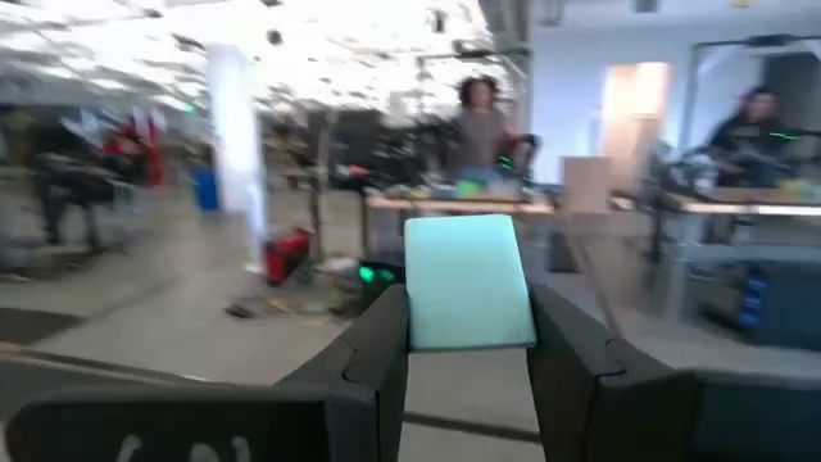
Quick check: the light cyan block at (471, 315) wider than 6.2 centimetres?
No.
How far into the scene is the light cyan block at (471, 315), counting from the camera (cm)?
9.4 centimetres.
